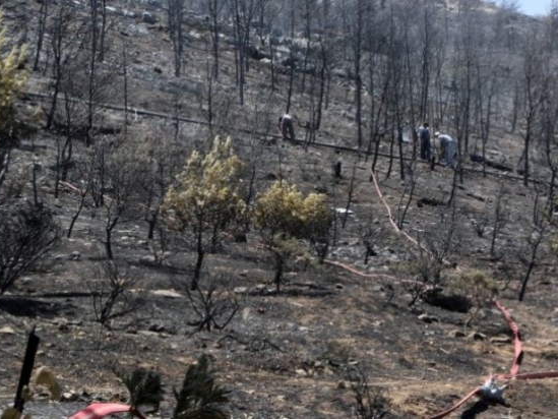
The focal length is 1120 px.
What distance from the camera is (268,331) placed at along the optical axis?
1599cm

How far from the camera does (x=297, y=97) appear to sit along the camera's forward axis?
190ft

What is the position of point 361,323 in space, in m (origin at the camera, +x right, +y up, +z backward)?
(1.31, -1.83, -17.87)

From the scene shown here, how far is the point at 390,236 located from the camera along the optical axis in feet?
100

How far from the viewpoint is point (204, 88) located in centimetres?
5095

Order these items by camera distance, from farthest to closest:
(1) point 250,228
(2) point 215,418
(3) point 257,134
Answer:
(3) point 257,134
(1) point 250,228
(2) point 215,418

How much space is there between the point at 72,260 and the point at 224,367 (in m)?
7.80

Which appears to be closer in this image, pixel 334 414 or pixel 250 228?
pixel 334 414

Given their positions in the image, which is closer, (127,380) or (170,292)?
(127,380)

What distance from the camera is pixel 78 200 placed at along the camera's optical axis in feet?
91.9

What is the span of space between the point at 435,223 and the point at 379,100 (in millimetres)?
24261

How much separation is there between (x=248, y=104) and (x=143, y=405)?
45.3m

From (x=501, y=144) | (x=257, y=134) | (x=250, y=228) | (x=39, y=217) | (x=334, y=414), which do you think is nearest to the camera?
(x=334, y=414)

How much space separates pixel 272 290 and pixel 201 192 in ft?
7.04

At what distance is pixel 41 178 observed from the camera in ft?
96.6

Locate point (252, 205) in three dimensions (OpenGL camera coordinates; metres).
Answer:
(-0.62, 0.08, -26.24)

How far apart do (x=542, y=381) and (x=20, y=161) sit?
19.2m

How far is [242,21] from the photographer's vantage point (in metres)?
72.7

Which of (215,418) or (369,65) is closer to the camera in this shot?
(215,418)

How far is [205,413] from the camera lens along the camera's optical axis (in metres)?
5.94

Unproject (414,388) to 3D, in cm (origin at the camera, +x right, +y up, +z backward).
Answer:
(157, -209, -1302)

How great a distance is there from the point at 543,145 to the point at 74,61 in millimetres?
31387

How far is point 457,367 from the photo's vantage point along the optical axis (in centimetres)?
1572
